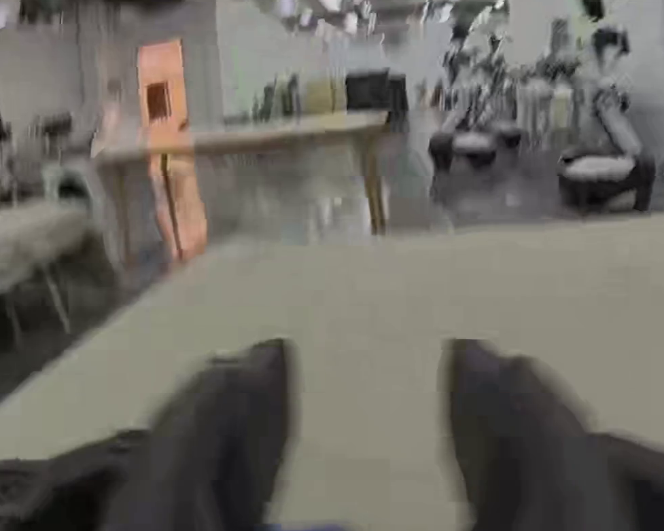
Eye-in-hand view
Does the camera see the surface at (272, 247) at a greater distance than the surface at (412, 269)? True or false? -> true
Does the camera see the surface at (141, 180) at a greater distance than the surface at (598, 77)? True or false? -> true
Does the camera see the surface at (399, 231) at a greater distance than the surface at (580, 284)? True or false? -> true
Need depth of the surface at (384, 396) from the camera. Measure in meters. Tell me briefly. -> Relative to the camera, the surface at (384, 396) sits at a depth of 0.57 m.
